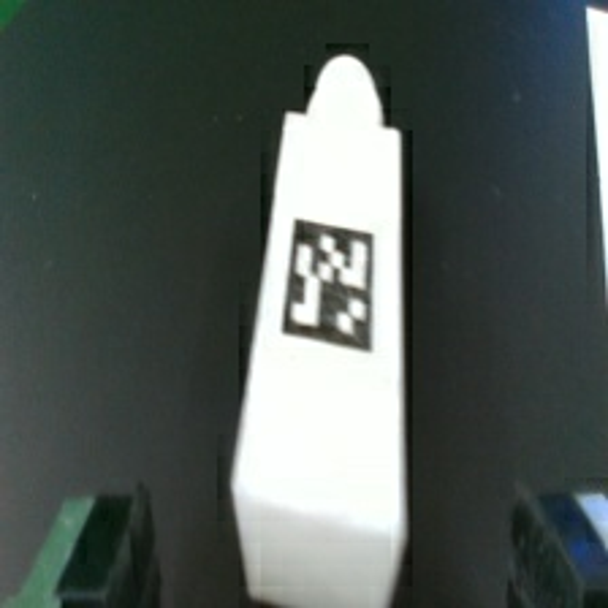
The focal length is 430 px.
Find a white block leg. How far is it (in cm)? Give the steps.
Position in the image: (327, 327)
Edge pixels: (257, 334), (400, 331)
Apparent span = √((400 − 257)² + (334 − 331)²) = 143 px
Real span ≈ 3.0 cm
Distance from the camera = focal length × real span / apparent span = 430 × 3.0 / 143 = 9.0 cm
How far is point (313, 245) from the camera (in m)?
0.100
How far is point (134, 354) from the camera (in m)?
0.125
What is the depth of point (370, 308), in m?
0.093
